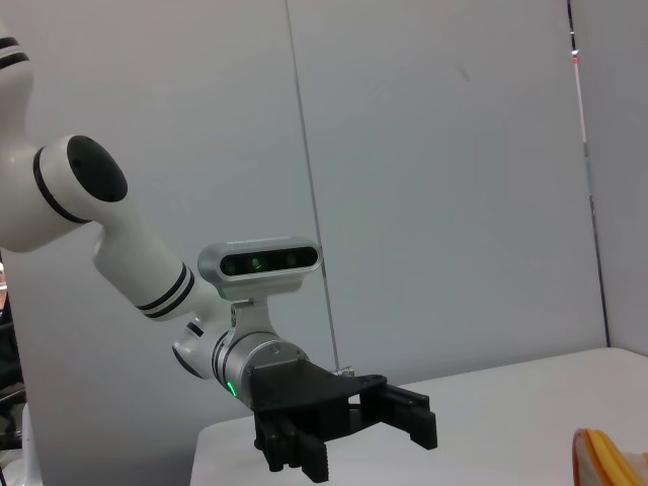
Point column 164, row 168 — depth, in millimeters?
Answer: around 801mm
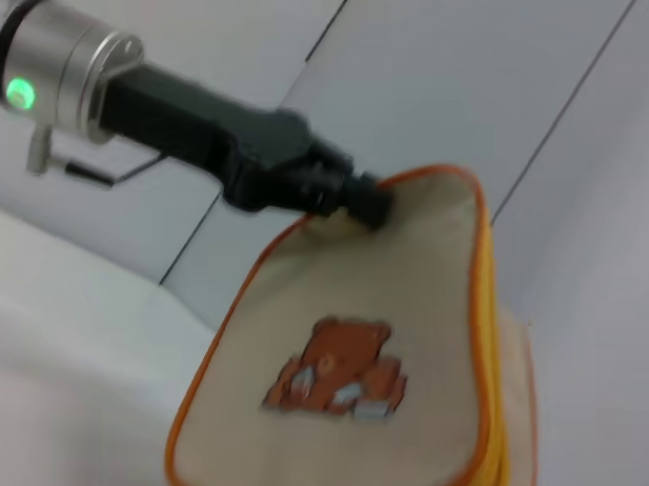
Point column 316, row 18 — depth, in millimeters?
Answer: around 901mm
